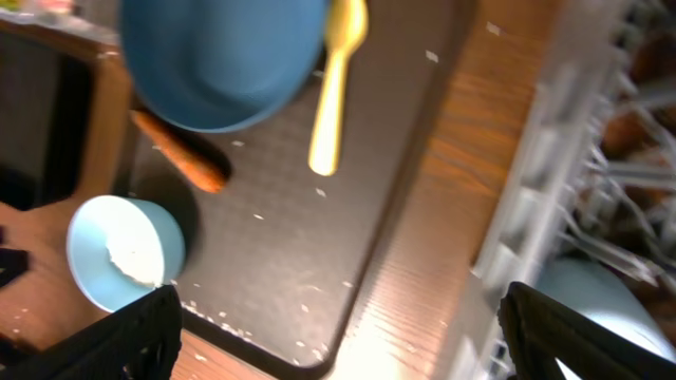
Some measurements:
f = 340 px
Prompt: offset fingertips→the large dark blue bowl at (222, 54), gripper frame, all three axes
(A) 112 millimeters to the left, then 52 millimeters up, then 288 millimeters forward
(B) 112 millimeters to the right, then 52 millimeters up, then 288 millimeters forward
(C) 112 millimeters to the left, then 52 millimeters down, then 288 millimeters forward
(D) 112 millimeters to the right, then 52 millimeters down, then 288 millimeters forward
Response: A

Prompt: is the spoon at (355, 27) on the gripper's right side
(A) Yes
(B) No
Response: A

Prompt: How far up or down in the gripper frame must the TCP shift to be aligned with the spoon at (355, 27)?
(A) 75 millimeters down
(B) 75 millimeters up
Response: B

Prompt: Checking alignment with the light blue bowl at (111, 216): does the arm go left or right?
(A) right
(B) left
Response: B

Prompt: Before grasping the brown tray at (285, 233), should you move the gripper right?
(A) Yes
(B) No
Response: B

